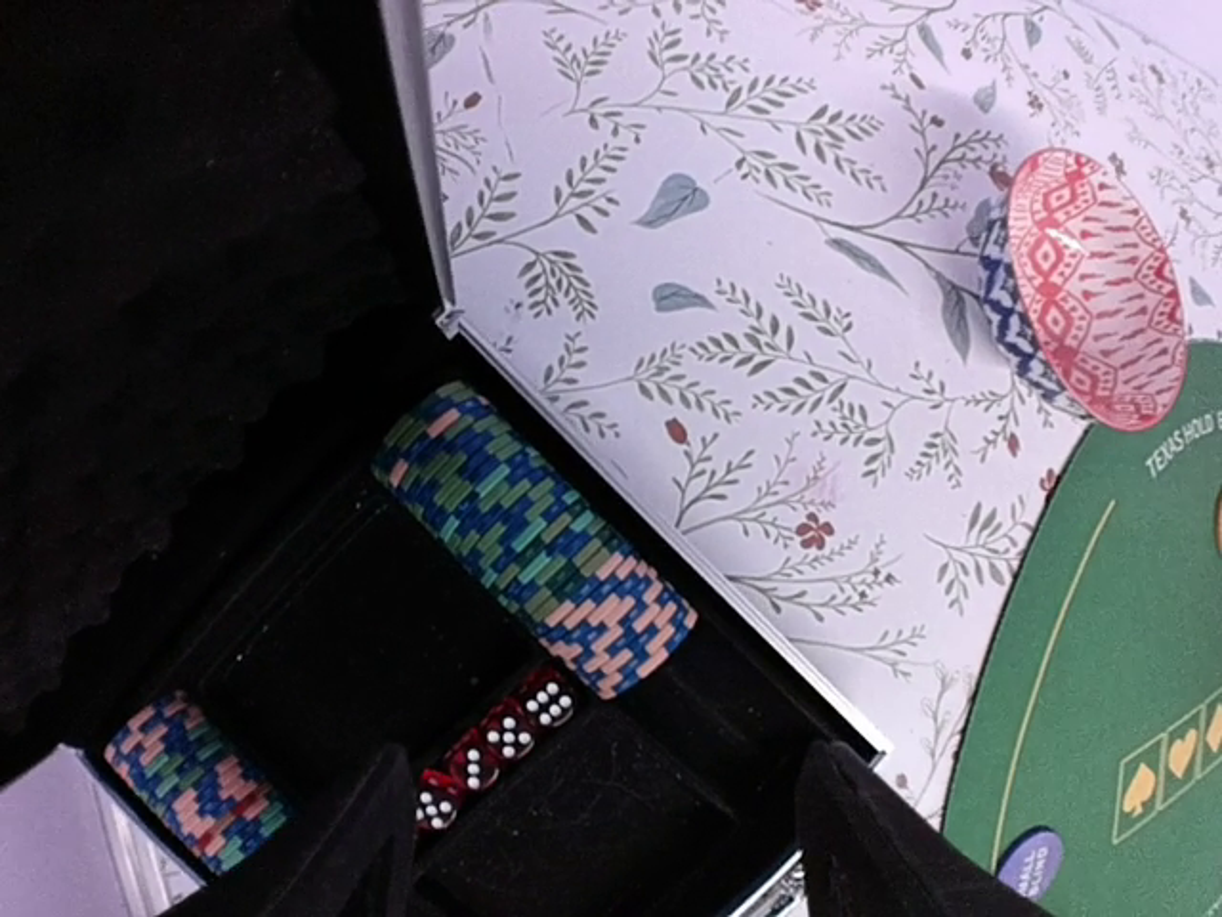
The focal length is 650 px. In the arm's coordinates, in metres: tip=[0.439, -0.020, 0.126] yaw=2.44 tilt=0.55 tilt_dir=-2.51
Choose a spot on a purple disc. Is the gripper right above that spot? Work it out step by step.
Purple disc: at (1033, 860)
Going straight down, the gripper lands at: (567, 662)
Gap right in the picture ≈ 0.228 m
Gap up in the picture ≈ -0.138 m
Picture right, in the arm's axes = (cos(yaw), sin(yaw)) = (cos(2.44), sin(2.44)) = (-0.764, 0.645)
Picture up, in the arm's axes = (-sin(yaw), cos(yaw)) = (-0.645, -0.764)
Move = gap right · picture right + gap up · picture up = 0.228 · (-0.764, 0.645) + (-0.138) · (-0.645, -0.764) = (-0.085, 0.252) m
Goal = tip + move = (0.439, -0.020) + (-0.085, 0.252) = (0.354, 0.232) m
Distance to move = √((-0.085)² + 0.252²) = 0.266 m
Lined up (within 0.02 m)? 0.266 ≥ 0.02, so no
